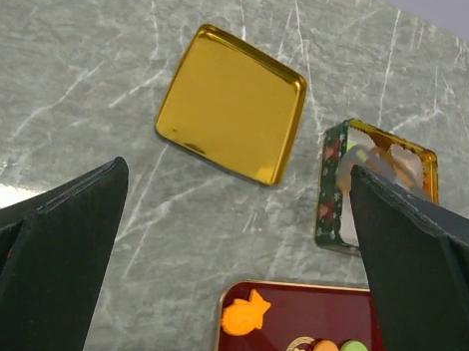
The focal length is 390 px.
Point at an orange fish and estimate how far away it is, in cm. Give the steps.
Pixel: (241, 317)
Endpoints: (227, 332), (264, 299)
Apparent span = √((264 - 227)² + (332 - 299)²) = 50 px
True span ≈ 5.5 cm
Depth = focal length × true span / apparent span = 390 × 5.5 / 50 = 42.9 cm
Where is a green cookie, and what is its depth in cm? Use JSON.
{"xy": [352, 347], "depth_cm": 47.2}
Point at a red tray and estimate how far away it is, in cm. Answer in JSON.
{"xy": [306, 314], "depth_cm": 46.7}
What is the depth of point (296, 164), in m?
0.531
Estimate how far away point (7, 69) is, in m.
0.407
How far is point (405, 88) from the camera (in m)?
0.683
